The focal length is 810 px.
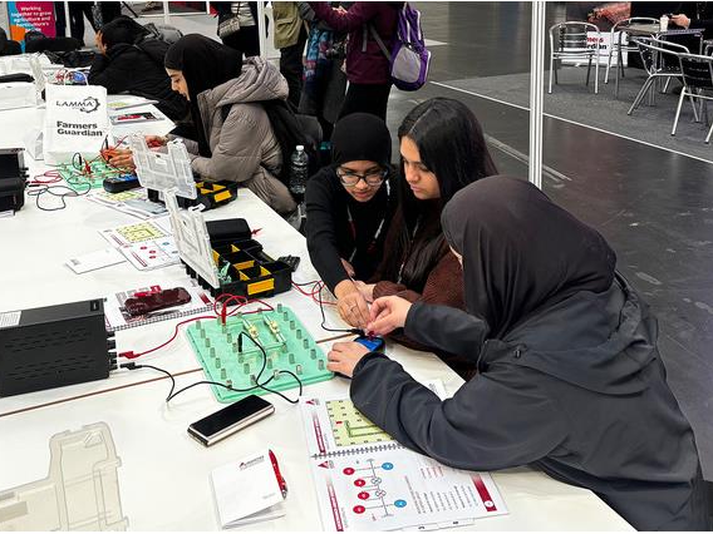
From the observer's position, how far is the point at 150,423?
156 cm

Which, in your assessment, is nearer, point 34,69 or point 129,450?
point 129,450

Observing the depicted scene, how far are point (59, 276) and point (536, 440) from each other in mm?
1514

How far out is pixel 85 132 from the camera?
3260mm

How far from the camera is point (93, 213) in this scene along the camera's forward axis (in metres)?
2.79

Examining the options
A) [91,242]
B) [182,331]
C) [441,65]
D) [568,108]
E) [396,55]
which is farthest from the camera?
[441,65]

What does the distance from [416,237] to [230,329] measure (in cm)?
58

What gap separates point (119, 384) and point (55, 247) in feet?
3.10

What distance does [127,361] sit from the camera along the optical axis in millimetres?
1790

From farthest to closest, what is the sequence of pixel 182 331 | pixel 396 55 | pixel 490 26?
1. pixel 490 26
2. pixel 396 55
3. pixel 182 331

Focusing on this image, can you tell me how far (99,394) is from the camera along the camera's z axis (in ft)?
5.48

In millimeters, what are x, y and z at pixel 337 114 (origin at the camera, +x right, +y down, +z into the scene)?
(-115, -900, 4756)

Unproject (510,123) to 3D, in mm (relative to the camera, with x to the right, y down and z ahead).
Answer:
(1371, -1281, 7163)

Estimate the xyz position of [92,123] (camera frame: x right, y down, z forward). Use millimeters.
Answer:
(-1060, -576, 3244)

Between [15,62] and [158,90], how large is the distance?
1.37 meters

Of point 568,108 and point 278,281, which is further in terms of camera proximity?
point 568,108

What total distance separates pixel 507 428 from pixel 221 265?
107 centimetres

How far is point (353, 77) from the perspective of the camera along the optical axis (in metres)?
4.13

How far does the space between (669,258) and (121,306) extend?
295cm

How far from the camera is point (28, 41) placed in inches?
278

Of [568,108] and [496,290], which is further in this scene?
[568,108]

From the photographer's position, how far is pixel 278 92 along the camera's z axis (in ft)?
10.2

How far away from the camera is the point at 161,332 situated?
6.34 feet
